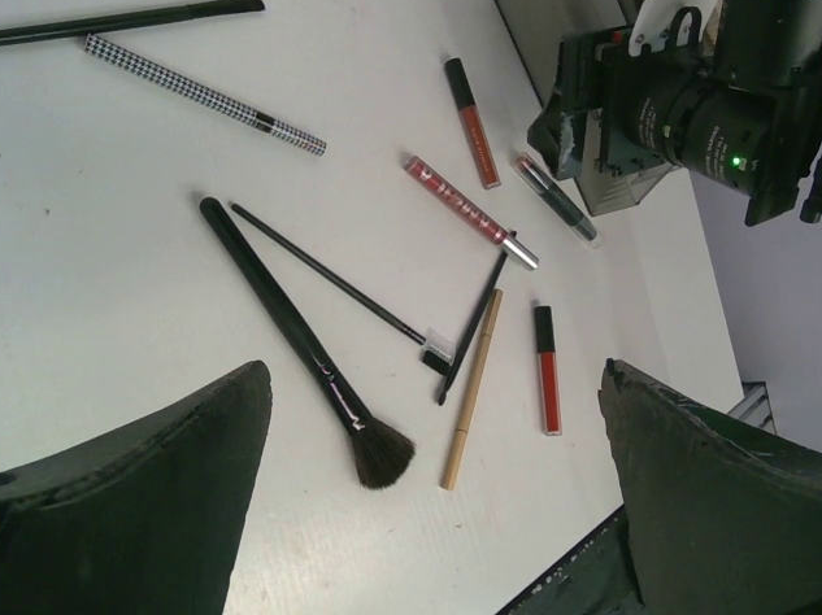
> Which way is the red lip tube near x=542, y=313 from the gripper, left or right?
Right.
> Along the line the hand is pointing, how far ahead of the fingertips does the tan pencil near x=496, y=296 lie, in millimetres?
196 millimetres.
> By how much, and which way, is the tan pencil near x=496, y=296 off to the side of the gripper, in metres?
0.045 metres right.
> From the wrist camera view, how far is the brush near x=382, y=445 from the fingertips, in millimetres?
194 millimetres.
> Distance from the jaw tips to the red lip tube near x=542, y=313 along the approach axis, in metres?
0.204 metres.
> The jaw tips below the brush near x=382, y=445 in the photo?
No.
